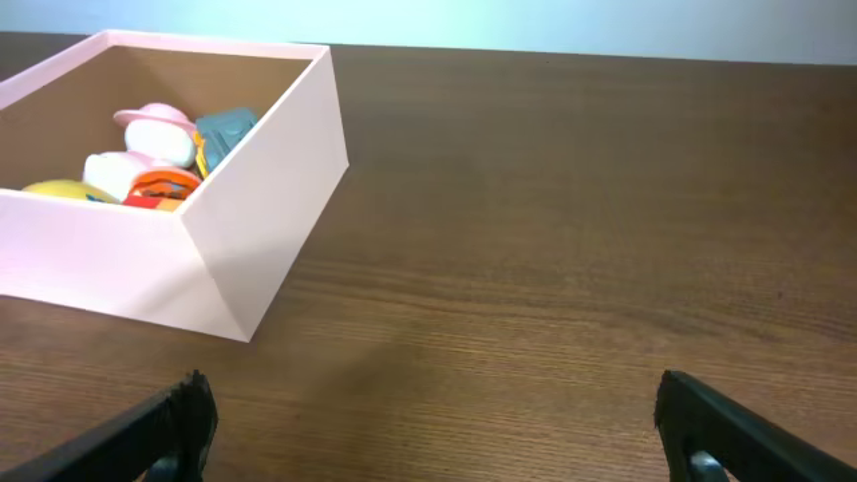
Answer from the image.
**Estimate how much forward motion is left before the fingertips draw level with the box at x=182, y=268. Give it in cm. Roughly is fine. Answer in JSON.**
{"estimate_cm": 12}

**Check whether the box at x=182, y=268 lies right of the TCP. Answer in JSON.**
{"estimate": false}

